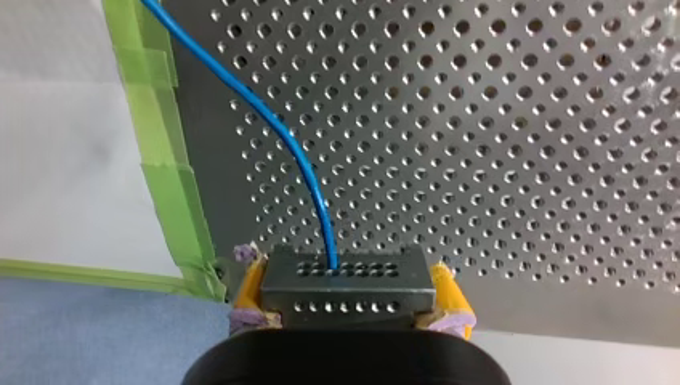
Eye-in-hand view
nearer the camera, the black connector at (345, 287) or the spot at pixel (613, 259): The black connector at (345, 287)
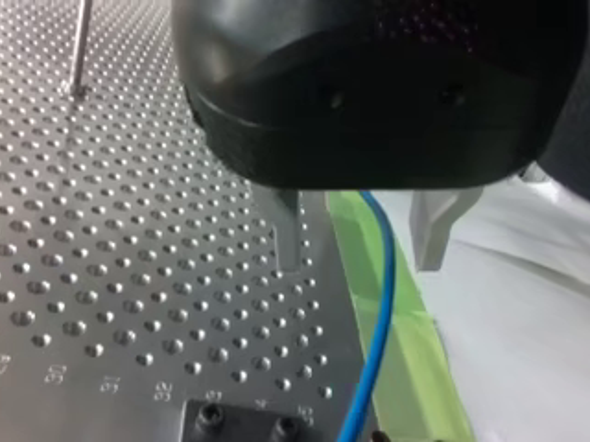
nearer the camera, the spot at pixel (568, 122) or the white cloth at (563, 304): The white cloth at (563, 304)
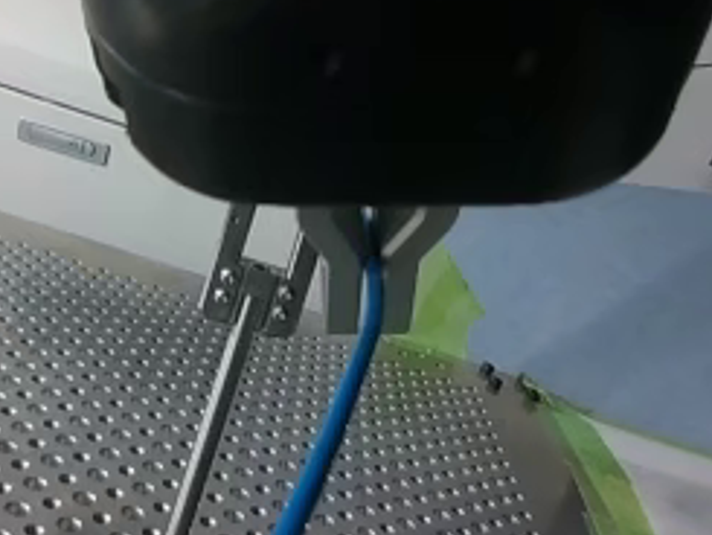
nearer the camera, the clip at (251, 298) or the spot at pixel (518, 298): The clip at (251, 298)
